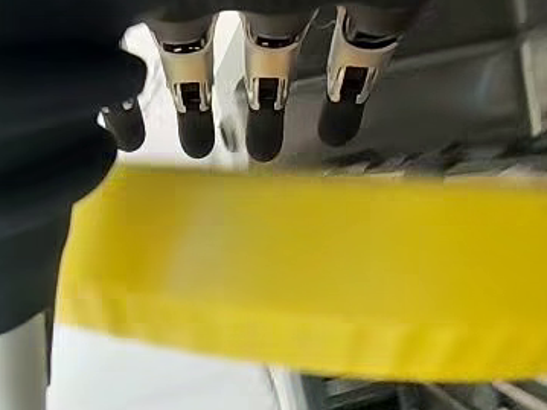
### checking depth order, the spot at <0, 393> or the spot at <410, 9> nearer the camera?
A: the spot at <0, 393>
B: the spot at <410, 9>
A

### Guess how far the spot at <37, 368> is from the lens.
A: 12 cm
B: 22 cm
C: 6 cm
C

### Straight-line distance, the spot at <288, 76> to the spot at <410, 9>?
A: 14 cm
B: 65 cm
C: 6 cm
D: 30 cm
C

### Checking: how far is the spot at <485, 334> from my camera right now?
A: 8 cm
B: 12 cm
B

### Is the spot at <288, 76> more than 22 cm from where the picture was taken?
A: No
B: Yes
A

